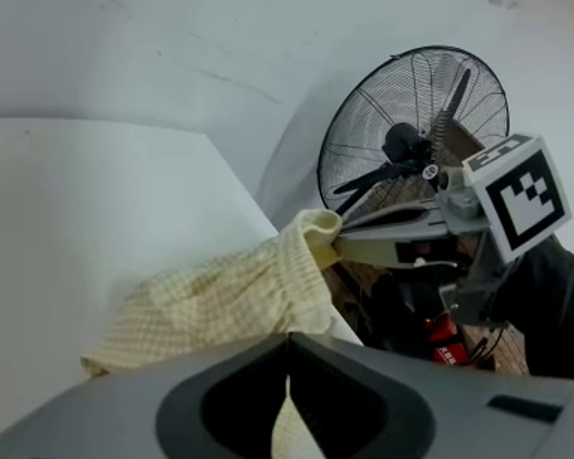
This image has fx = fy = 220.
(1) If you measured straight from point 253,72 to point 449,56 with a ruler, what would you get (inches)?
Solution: Approximately 21.6 inches.
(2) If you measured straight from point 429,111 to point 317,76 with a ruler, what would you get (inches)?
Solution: Approximately 16.0 inches.
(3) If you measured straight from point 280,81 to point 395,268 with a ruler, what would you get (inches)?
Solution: Approximately 21.4 inches.
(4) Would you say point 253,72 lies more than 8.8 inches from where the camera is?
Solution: Yes.
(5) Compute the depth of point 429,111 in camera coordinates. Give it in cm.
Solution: Approximately 64.8 centimeters.
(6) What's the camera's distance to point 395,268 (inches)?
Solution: Approximately 7.5 inches.
